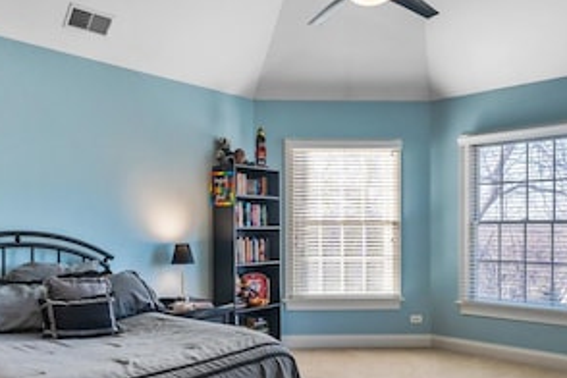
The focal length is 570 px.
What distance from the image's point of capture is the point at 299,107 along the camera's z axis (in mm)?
6225

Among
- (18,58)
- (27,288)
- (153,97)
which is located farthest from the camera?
(153,97)

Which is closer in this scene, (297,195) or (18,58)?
(18,58)

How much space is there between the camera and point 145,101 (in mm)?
5209

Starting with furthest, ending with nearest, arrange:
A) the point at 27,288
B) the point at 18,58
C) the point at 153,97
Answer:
1. the point at 153,97
2. the point at 18,58
3. the point at 27,288

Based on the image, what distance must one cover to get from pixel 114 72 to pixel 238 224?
70.4 inches

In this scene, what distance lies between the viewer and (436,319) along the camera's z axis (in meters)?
6.09

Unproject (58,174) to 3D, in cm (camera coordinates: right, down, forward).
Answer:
(-177, -10, 452)

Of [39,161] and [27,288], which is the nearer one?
[27,288]

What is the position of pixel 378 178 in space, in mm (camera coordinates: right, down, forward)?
(1034, -96, 6242)

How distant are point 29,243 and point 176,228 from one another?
1.45 metres

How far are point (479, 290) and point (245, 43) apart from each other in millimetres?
3407

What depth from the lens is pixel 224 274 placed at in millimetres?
5539

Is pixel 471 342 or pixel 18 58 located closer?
pixel 18 58

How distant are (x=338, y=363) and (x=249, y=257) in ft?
4.45

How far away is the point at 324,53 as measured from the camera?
588cm

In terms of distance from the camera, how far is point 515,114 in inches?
224

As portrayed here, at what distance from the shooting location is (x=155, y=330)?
348 cm

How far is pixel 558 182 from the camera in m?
5.43

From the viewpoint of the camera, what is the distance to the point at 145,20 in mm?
4769

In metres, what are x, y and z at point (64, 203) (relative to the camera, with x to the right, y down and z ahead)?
(-1.74, 0.13, 4.55)

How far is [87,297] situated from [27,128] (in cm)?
155

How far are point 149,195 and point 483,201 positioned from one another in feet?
11.0
